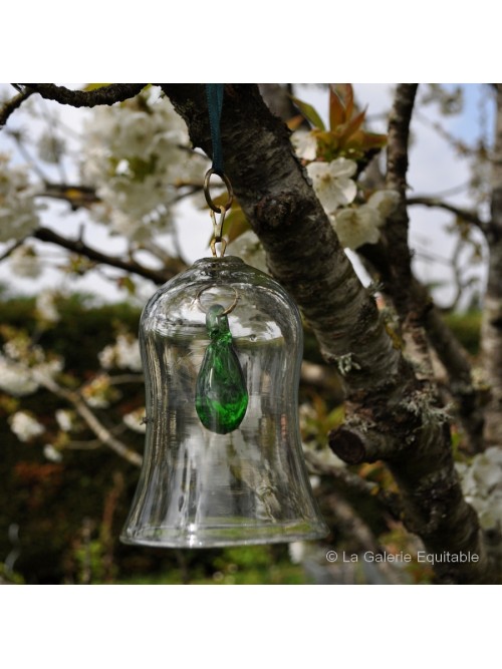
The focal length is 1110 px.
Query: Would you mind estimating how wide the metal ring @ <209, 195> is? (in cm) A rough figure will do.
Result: 1
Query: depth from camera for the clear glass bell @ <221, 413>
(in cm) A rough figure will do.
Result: 40
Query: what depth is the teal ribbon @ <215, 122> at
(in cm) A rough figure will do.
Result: 41
